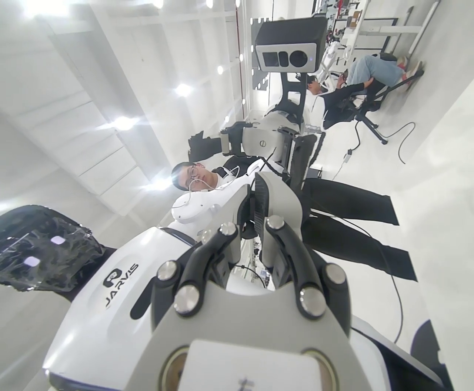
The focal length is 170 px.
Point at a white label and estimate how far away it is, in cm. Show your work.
Position in the image: (214, 366)
Endpoints: (185, 365), (318, 365)
Size in pixels = 318 - 185 = 133 px
Real size ≈ 3.6 cm
Depth = focal length × real size / size in pixels = 170 × 3.6 / 133 = 4.6 cm
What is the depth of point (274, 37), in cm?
16.3
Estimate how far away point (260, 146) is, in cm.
21.6
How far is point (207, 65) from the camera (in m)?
4.693
